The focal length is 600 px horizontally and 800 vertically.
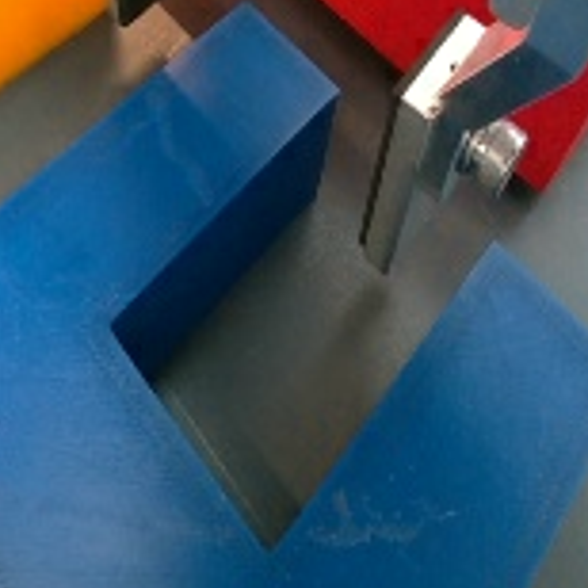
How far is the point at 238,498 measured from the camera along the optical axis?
0.126 meters

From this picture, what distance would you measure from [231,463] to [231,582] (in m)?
0.038

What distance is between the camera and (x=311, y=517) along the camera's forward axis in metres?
0.097

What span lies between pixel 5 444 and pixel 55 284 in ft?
0.076

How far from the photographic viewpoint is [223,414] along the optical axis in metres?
0.133

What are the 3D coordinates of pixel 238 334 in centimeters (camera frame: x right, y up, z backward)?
(-1.3, -0.7, -14.0)

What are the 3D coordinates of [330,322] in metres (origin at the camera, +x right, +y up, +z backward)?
(0.008, -0.005, -0.145)

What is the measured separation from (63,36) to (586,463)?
0.150 metres

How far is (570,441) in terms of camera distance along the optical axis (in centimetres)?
10.9

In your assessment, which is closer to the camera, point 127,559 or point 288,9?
point 127,559

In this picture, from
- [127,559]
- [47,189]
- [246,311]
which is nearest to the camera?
[127,559]

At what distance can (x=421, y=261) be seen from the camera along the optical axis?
15.5cm

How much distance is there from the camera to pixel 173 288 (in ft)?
0.386

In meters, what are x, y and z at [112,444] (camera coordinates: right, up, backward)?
(-0.030, -0.018, -0.096)

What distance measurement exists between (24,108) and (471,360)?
0.405 feet

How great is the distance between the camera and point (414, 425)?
10.6 cm

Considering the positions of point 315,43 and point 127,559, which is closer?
point 127,559

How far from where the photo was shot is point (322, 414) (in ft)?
0.446

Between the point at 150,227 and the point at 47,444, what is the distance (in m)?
0.036

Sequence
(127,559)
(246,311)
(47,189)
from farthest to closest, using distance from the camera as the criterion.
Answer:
(246,311) > (47,189) > (127,559)

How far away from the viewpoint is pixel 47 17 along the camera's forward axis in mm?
156

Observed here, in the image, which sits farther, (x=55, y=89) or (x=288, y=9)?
(x=288, y=9)
